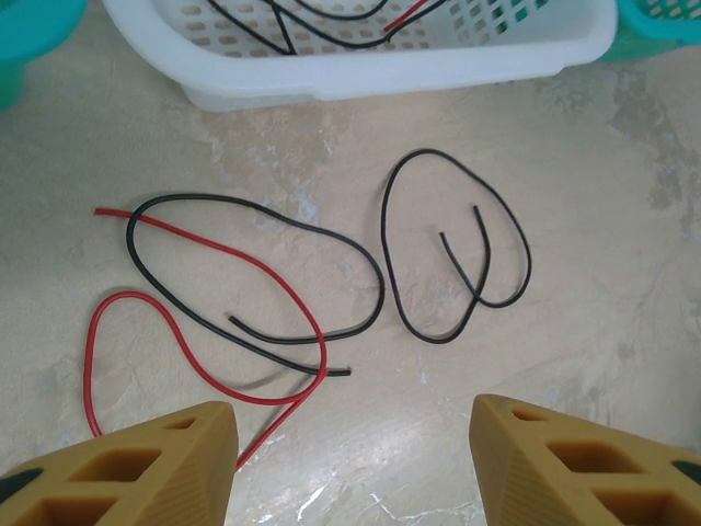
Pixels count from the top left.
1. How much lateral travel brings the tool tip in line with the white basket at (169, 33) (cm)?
left 6
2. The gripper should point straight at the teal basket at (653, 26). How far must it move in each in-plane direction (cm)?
right 18, then up 9
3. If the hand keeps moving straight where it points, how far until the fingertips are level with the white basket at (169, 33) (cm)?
8
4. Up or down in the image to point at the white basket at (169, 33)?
up
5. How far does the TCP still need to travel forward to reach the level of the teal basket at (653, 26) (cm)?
23
